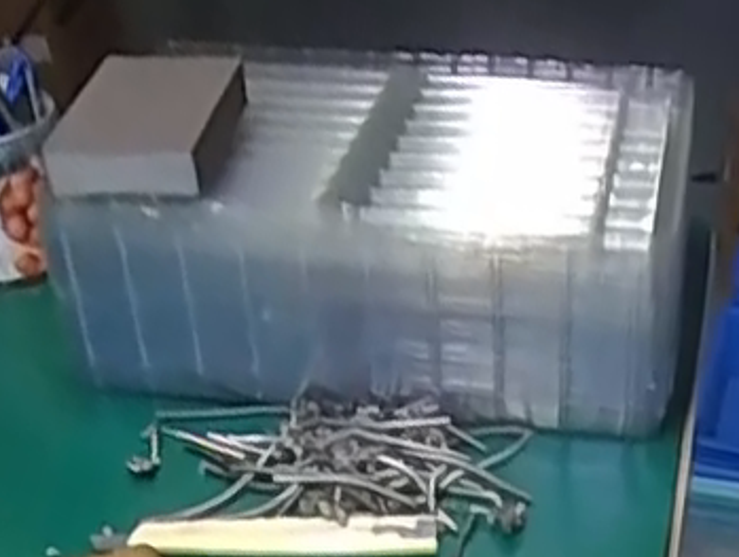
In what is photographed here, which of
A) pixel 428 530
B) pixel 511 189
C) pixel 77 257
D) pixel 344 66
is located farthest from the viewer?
pixel 511 189

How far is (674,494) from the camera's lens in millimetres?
531

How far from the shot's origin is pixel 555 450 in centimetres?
56.3

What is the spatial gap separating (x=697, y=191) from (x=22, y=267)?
147.2cm

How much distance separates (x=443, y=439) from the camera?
556mm

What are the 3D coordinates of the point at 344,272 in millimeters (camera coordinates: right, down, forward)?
(-11, -3, 541)

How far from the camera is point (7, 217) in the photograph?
66.1 centimetres

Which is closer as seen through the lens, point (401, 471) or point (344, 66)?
point (401, 471)

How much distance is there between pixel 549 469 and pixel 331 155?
16.7 centimetres

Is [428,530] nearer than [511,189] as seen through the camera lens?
Yes

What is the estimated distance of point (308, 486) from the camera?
1.756 feet

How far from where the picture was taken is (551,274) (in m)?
0.518

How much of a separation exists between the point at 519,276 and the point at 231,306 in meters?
0.128

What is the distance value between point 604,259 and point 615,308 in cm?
2.0

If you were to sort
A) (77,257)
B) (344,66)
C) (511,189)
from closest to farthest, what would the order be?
(77,257) → (344,66) → (511,189)

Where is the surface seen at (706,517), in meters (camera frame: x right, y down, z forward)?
(0.240, 0.170, 0.918)

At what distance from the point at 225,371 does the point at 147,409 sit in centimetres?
5.4

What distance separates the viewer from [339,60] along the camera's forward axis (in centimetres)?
64.2

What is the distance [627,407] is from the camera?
21.87 inches

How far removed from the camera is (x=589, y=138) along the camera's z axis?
25.85 inches

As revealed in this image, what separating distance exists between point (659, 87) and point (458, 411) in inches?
7.40

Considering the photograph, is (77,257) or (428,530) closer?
(428,530)

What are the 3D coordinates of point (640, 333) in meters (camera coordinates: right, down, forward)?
(0.110, 0.022, 0.528)
